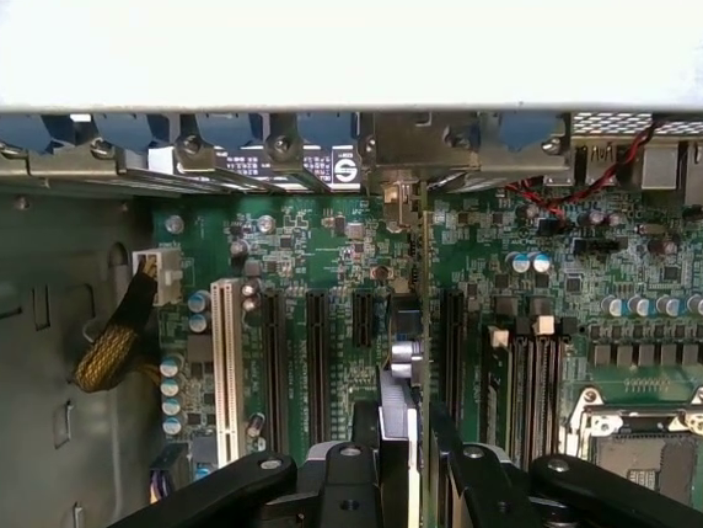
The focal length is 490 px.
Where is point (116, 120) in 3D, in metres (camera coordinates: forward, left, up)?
(0.096, 0.046, 0.028)

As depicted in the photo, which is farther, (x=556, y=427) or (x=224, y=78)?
(x=556, y=427)

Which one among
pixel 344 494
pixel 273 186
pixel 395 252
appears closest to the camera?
pixel 344 494

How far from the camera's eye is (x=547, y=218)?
21.5 cm

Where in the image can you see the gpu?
(413, 376)

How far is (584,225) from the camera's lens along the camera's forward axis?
0.703ft

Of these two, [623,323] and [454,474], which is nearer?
[454,474]

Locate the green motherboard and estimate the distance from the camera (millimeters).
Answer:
(562, 277), 221 millimeters

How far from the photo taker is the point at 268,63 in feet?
0.22

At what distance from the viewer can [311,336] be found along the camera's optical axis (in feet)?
0.73

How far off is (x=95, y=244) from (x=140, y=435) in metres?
0.09

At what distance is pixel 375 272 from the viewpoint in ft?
0.73

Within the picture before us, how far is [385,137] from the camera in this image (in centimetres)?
10.7

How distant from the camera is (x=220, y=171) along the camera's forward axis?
122 millimetres

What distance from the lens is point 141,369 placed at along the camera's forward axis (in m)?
0.22

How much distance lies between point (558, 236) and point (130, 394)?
0.671 feet

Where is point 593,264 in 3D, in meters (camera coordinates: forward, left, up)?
(0.220, -0.112, 0.000)

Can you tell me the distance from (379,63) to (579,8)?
0.03 meters

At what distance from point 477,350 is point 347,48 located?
0.601ft
